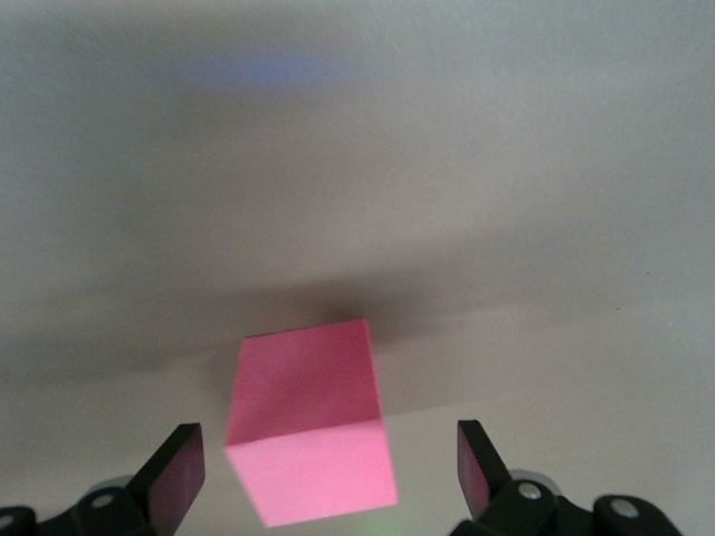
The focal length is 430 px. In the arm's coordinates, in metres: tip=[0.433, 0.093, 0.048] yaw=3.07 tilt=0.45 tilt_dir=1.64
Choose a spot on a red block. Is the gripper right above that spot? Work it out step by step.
Red block: at (307, 436)
Where the gripper would land: (331, 427)
Gap right in the picture ≈ -0.009 m
Gap up in the picture ≈ 0.001 m
Picture right, in the arm's axes = (cos(yaw), sin(yaw)) = (cos(3.07), sin(3.07)) = (-0.997, 0.072)
Picture up, in the arm's axes = (-sin(yaw), cos(yaw)) = (-0.072, -0.997)
Move = gap right × picture right + gap up × picture up = -0.009 × (-0.997, 0.072) + 0.001 × (-0.072, -0.997) = (0.009, -0.002) m
New position = tip + move = (0.433, 0.093) + (0.009, -0.002) = (0.442, 0.091) m
Length of the move = √(0.009² + (-0.002)²) = 0.009 m
Lined up (within 0.02 m)? 0.009 < 0.02, so yes
